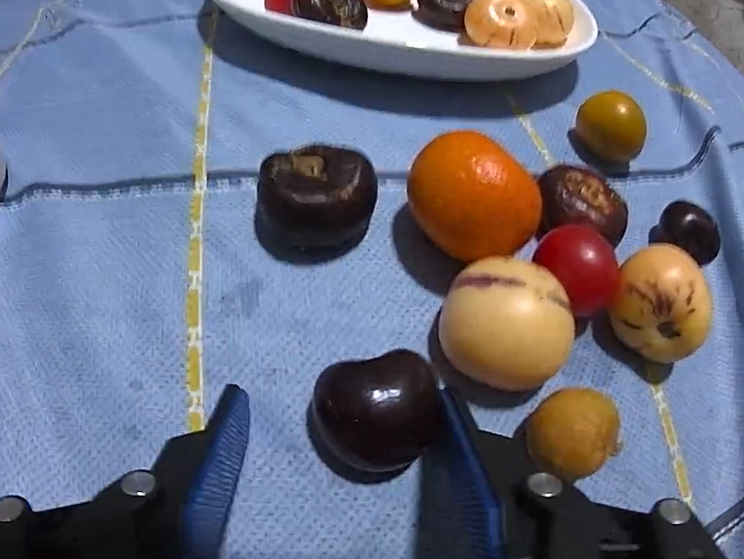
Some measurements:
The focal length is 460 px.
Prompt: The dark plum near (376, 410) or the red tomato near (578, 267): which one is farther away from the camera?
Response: the red tomato

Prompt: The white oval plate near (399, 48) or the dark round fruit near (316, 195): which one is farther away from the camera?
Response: the white oval plate

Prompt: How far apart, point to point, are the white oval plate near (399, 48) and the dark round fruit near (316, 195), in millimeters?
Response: 87mm

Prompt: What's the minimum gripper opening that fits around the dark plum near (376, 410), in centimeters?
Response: 3.3cm

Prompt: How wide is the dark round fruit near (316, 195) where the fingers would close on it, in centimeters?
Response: 3.9cm

